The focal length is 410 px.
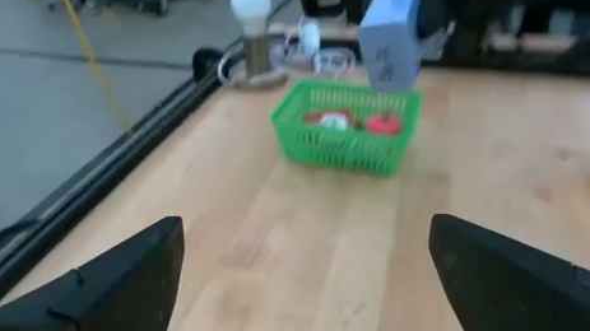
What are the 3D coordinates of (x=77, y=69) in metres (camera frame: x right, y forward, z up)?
(-1.585, 2.869, 0.699)

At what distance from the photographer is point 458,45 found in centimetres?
67.3

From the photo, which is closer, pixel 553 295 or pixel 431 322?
pixel 553 295

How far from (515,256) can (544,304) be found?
0.038 ft

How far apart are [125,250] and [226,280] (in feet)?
0.910

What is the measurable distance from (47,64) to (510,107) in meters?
3.328

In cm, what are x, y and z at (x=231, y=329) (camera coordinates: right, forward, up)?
(-4.9, 31.0, -12.3)

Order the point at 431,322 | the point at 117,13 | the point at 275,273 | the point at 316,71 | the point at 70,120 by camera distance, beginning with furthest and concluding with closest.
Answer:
1. the point at 117,13
2. the point at 70,120
3. the point at 316,71
4. the point at 275,273
5. the point at 431,322

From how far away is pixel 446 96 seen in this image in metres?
0.602

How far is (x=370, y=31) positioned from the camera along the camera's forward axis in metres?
0.239

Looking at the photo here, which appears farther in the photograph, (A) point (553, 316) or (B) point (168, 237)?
(B) point (168, 237)

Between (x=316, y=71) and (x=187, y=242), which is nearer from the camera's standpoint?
(x=187, y=242)

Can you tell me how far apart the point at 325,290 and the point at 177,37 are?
10.976 feet

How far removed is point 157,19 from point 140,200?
12.460 feet

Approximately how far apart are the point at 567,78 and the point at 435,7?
0.487 m

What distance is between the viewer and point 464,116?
0.553 meters

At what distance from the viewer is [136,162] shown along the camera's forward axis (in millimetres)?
483

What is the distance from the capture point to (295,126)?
445 millimetres

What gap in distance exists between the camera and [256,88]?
2.087 ft

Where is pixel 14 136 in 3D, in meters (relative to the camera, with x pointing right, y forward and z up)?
(-1.528, 2.130, 0.156)

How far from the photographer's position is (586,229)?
38.4 centimetres

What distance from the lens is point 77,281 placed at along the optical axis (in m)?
0.068

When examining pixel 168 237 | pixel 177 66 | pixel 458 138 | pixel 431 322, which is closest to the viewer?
pixel 168 237
